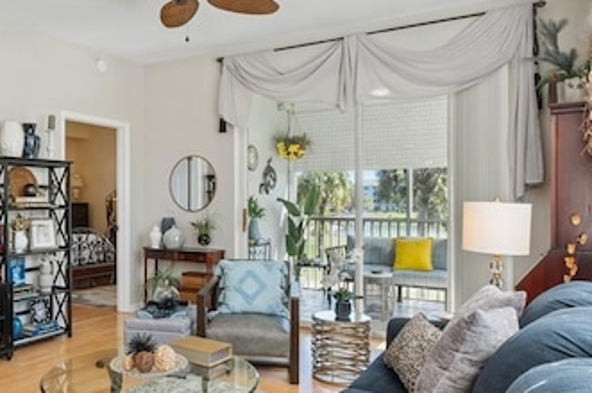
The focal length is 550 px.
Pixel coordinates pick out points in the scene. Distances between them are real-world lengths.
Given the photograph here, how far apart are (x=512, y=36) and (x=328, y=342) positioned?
9.16ft

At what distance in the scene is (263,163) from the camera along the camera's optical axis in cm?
603

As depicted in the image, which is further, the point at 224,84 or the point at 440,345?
the point at 224,84

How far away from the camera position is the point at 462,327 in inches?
87.0

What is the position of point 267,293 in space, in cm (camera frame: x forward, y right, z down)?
(436, -24, 77)

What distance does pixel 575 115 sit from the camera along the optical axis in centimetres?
357

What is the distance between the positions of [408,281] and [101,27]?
3.69 meters

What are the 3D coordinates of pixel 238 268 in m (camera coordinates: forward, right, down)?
(4.46, -0.48, 0.59)

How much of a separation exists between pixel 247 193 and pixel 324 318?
2.26 meters

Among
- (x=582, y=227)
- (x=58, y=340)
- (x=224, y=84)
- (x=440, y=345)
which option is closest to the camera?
(x=440, y=345)

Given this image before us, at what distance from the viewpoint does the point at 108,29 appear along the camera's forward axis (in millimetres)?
5017

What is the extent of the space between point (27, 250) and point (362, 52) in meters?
3.52

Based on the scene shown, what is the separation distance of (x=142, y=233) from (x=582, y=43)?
452 cm

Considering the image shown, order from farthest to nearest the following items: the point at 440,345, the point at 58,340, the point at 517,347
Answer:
the point at 58,340
the point at 440,345
the point at 517,347

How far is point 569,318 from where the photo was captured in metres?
1.89

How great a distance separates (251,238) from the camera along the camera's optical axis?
592 centimetres

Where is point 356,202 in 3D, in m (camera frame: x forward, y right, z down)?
(5.46, 0.54, 0.07)

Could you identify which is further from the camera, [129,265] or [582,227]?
[129,265]

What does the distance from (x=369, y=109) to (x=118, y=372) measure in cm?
365

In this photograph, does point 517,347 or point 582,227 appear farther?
point 582,227

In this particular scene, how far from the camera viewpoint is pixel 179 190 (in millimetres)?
6176

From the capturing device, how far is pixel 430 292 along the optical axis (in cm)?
527

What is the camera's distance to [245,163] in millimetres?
5932
